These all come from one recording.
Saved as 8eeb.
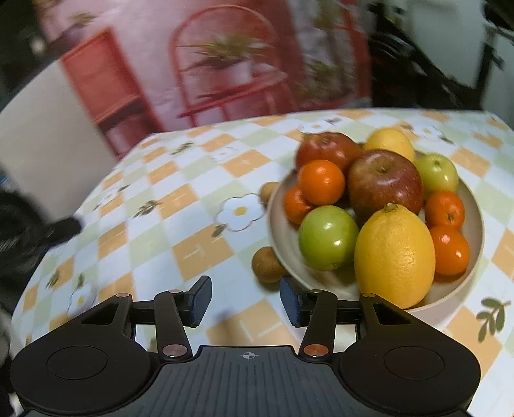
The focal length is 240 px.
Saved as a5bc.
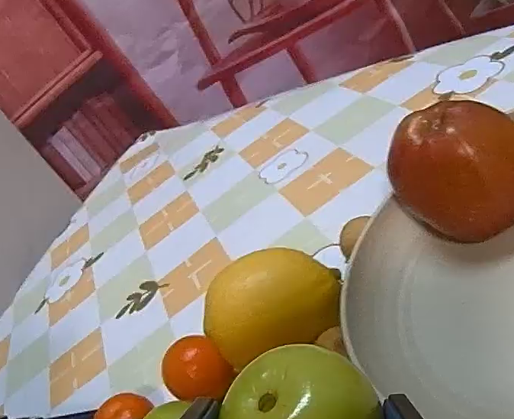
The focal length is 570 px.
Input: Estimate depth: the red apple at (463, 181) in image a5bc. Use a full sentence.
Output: The red apple at (463, 181) in image a5bc appears at a camera distance of 22.4 centimetres.
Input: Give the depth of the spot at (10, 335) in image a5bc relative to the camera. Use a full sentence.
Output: Seen from the camera, the spot at (10, 335) in image a5bc lies at a depth of 49.8 centimetres.
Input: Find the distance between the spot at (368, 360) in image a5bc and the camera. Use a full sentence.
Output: The distance from the camera to the spot at (368, 360) in image a5bc comes out to 20.9 centimetres.
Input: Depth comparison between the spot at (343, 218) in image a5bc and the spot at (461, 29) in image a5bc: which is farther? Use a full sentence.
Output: Of the two, the spot at (343, 218) in image a5bc and the spot at (461, 29) in image a5bc, the farther is the spot at (461, 29) in image a5bc.
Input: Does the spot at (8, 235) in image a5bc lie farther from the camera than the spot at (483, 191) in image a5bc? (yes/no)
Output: Yes.
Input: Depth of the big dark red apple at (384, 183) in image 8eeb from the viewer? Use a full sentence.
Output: The estimated depth of the big dark red apple at (384, 183) in image 8eeb from the camera is 14.0 centimetres.
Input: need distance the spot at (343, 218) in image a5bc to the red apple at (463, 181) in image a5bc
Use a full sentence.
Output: The spot at (343, 218) in image a5bc and the red apple at (463, 181) in image a5bc are 11.7 centimetres apart.
